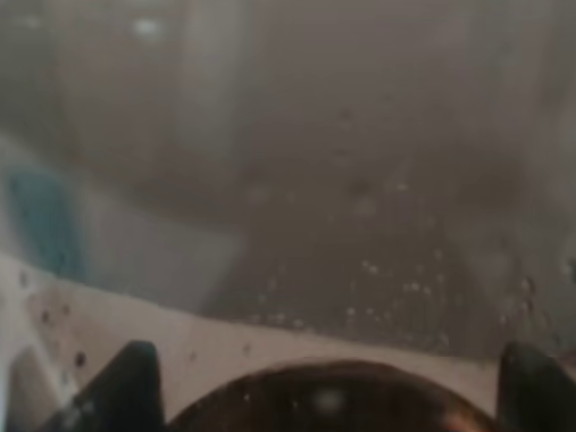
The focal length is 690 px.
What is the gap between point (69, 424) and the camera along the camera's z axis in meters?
0.094

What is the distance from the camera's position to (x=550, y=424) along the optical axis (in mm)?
96

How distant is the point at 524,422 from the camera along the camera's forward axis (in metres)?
0.106

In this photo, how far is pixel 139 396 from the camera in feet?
0.342

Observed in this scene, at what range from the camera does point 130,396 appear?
0.332 ft

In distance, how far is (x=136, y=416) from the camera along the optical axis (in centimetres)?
10.4

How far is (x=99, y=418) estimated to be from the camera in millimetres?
94
